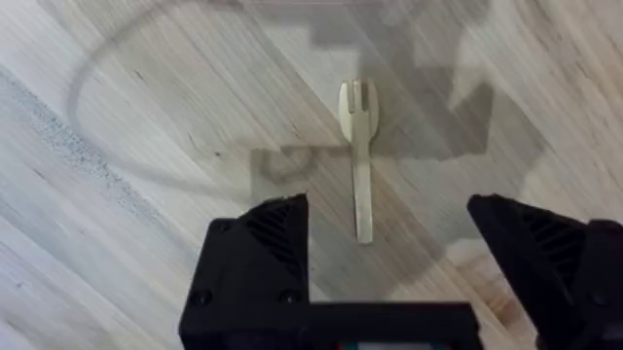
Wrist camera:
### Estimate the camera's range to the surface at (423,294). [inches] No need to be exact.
11 in.

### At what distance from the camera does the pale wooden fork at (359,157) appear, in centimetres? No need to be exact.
23 cm.

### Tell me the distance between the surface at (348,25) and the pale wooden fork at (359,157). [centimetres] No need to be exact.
8 cm.

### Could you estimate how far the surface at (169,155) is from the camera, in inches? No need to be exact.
9 in.

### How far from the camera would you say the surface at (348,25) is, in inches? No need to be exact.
8 in.

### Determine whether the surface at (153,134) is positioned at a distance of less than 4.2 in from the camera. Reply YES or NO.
NO.

